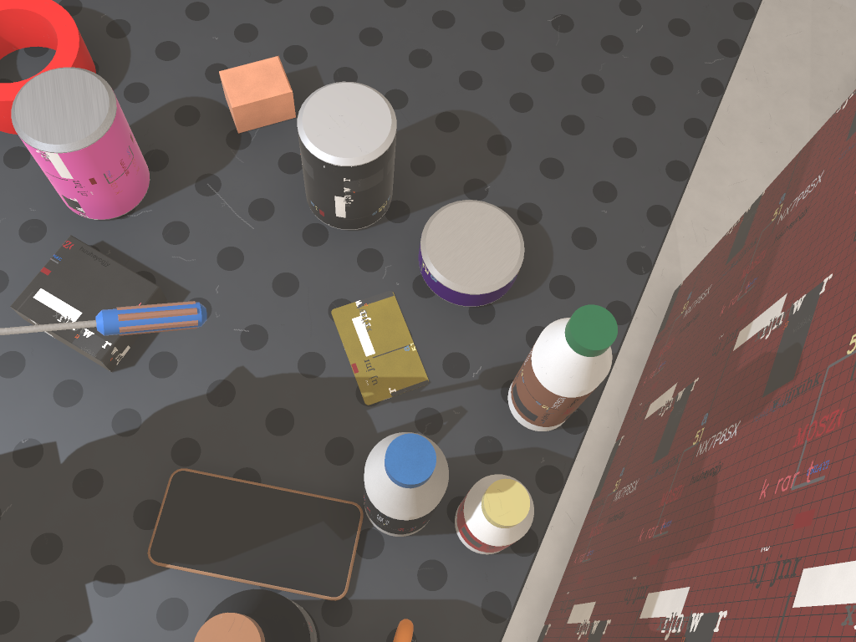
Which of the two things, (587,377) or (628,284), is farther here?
(628,284)

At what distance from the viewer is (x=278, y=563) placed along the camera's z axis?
1.947ft

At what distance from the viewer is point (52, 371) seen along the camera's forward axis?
2.099 feet

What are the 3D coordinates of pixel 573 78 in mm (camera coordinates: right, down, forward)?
(136, -227, 776)

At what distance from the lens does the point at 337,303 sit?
2.222ft

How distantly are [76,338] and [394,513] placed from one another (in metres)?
0.287

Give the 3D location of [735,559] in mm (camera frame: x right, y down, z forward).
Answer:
(237, 184, 637)

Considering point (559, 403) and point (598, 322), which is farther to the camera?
point (559, 403)

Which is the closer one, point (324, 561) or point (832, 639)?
point (832, 639)

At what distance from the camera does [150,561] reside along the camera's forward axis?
589 millimetres

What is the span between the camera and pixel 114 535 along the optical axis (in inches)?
23.62

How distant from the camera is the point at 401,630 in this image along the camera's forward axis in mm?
534

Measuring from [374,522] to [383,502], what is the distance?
0.097 meters

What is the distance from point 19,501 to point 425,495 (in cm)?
31.4

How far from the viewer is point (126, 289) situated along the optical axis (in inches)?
25.12

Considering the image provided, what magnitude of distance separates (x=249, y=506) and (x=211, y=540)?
35mm

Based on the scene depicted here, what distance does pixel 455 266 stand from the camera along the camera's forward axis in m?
0.659
